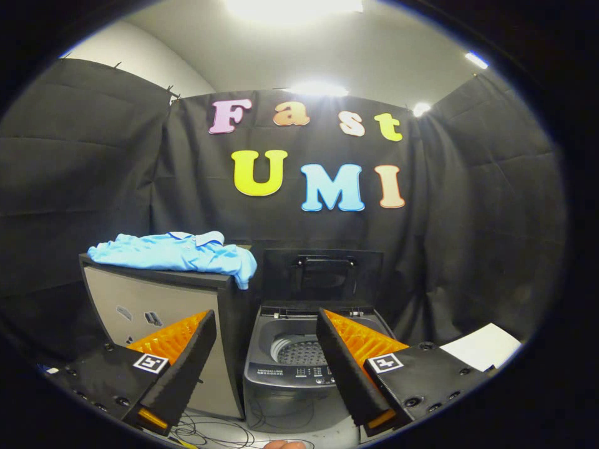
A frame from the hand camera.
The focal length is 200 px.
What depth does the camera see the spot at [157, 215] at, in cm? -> 91.4 cm.
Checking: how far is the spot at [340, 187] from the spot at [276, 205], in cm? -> 38.2 cm.
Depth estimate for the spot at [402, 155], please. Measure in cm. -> 116.2 cm.
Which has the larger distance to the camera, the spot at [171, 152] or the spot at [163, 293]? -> The spot at [171, 152].
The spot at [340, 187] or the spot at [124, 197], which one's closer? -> The spot at [124, 197].
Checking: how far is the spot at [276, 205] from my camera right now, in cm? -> 112.4 cm.
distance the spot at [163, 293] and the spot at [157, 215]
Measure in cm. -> 84.6 cm.
